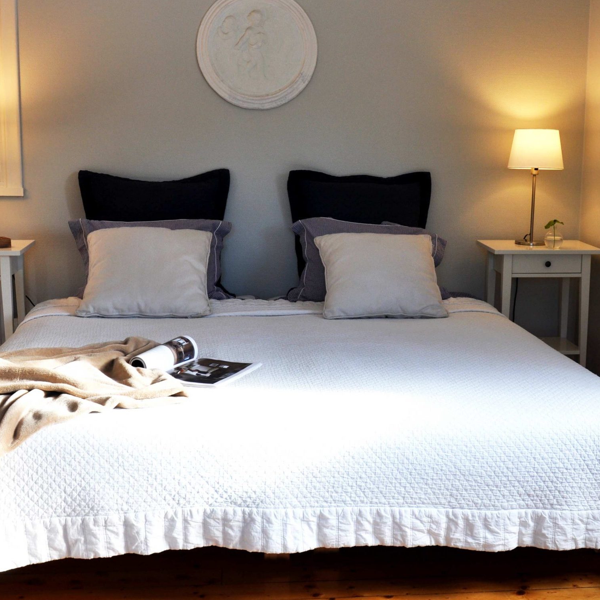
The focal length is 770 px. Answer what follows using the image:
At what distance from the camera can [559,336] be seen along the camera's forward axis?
4079 mm

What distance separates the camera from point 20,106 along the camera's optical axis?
372 cm

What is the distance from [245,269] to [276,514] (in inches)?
82.1

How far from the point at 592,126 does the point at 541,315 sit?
1.00m

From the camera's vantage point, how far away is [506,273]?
3617mm

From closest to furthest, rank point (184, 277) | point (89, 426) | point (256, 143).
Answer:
1. point (89, 426)
2. point (184, 277)
3. point (256, 143)

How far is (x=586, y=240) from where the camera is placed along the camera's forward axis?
400 centimetres

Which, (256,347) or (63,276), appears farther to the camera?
(63,276)

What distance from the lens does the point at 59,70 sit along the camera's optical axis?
3.71m

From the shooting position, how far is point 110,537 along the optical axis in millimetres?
1955

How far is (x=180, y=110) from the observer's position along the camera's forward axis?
3773 millimetres

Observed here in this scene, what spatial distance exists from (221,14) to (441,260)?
1.60 metres

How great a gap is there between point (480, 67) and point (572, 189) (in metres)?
0.81

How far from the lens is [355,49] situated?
12.5ft

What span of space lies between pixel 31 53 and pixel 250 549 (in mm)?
2760

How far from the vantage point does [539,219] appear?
4030 millimetres

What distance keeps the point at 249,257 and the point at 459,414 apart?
2026mm

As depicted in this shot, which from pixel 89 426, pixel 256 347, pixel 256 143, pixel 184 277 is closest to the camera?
pixel 89 426

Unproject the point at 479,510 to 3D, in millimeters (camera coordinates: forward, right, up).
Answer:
(2034, 473, -553)

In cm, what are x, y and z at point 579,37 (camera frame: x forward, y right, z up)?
(388, 142, 134)

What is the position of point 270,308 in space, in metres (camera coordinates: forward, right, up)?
(3.28, -0.12, -0.04)

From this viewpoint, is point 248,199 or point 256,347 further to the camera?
point 248,199

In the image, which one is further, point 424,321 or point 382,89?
point 382,89
